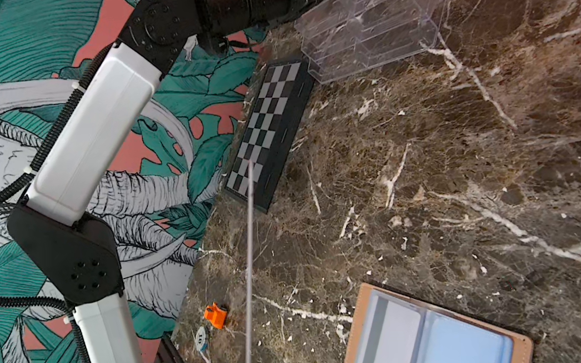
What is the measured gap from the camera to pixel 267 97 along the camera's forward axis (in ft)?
2.19

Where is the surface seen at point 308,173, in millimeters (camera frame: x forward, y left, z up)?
(567, -23, 11)

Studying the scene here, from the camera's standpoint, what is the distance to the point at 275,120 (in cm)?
61.4

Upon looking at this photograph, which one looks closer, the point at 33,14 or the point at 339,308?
the point at 339,308

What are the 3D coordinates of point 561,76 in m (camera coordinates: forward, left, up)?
(0.331, -0.213, 0.079)

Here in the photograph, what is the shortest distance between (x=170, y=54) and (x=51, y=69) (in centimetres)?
45.8

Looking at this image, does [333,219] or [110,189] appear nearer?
[333,219]

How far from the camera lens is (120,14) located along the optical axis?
733mm

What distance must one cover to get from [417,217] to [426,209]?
0.44 inches

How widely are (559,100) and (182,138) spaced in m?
0.67

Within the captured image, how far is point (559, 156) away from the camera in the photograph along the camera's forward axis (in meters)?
0.31

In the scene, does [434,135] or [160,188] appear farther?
[160,188]

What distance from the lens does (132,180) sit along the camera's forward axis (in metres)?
0.76

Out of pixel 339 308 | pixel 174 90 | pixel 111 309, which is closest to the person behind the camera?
pixel 111 309

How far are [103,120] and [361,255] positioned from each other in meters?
0.31

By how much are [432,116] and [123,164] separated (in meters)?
0.60

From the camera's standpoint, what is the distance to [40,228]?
33.0 centimetres

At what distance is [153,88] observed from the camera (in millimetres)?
369

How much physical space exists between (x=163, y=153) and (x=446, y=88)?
584 mm

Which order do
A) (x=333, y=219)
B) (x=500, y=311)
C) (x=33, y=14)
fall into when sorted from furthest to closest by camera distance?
(x=33, y=14) → (x=333, y=219) → (x=500, y=311)

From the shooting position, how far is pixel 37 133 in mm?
661

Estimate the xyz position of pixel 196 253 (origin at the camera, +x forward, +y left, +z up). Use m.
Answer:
(0.859, 0.225, -0.159)

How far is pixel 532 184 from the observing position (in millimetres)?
321
